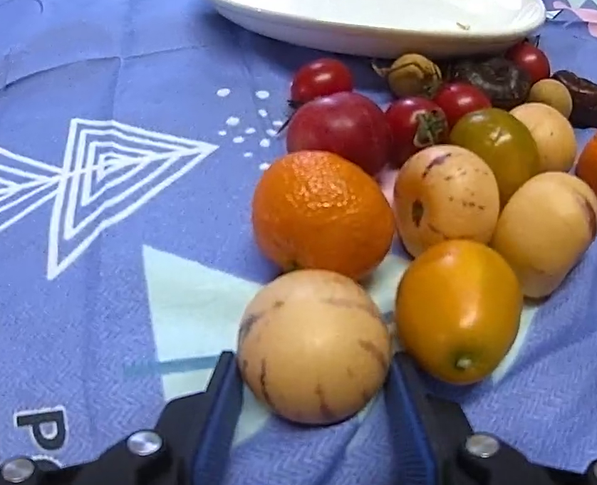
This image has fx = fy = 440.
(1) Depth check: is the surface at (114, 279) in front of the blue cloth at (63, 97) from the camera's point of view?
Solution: Yes
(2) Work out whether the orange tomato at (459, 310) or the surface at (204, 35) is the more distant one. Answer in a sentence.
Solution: In terms of distance to the camera, between the orange tomato at (459, 310) and the surface at (204, 35) the larger belongs to the surface at (204, 35).
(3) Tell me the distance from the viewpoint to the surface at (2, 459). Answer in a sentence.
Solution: The distance between the lens and the surface at (2, 459) is 9.9 cm.
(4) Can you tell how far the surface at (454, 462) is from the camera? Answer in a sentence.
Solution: The camera sees the surface at (454, 462) at a depth of 7.2 cm.
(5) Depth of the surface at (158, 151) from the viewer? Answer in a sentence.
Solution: The depth of the surface at (158, 151) is 18.7 cm.
